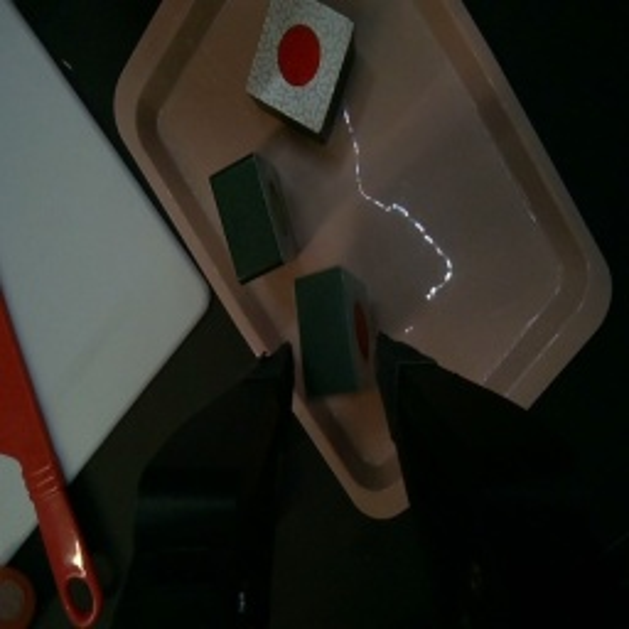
Question: Do you have the dark slice in sight?
Answer: yes

Question: From where this photo was taken, how far away is the spot at pixel (541, 101)? Measure in millimetres.
Answer: about 174 mm

Question: Give me the direct distance from the flat pink plastic tray at (490, 222) to the spot at pixel (406, 463). Measure in millimetres.
Answer: about 107 mm

Question: Where in the image can you see a red-dotted slice?
Answer: (300, 55)

Question: Depth estimate for the spot at pixel (266, 431), please. Measure in millimetres.
Answer: about 94 mm

